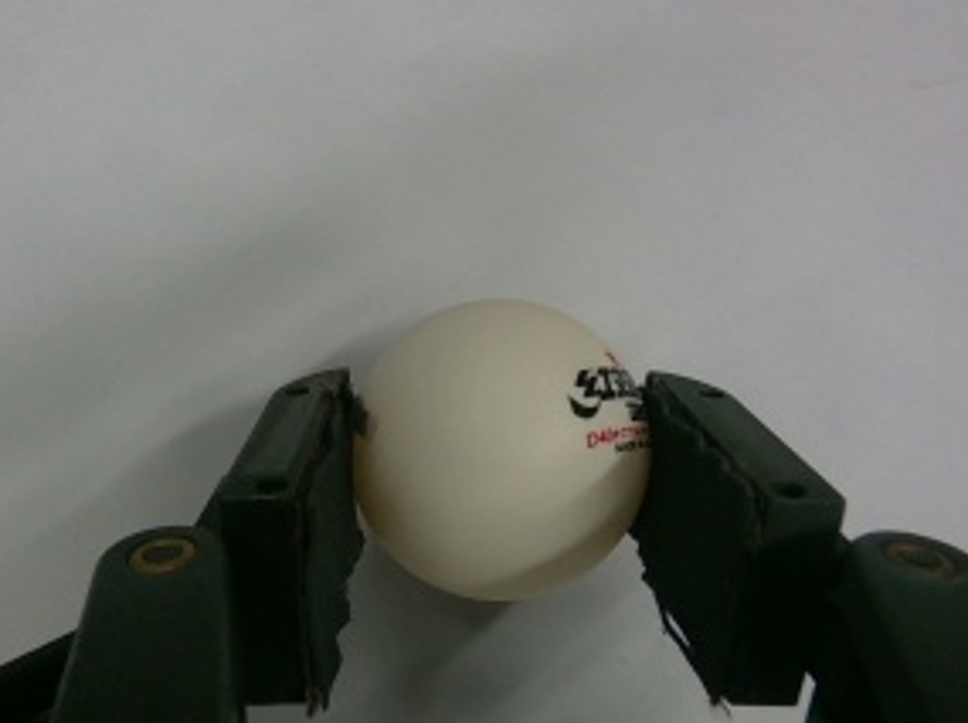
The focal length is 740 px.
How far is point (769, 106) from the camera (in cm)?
14.6
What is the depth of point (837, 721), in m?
0.065
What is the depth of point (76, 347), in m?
0.122
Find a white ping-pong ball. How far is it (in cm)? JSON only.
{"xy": [497, 453], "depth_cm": 7.3}
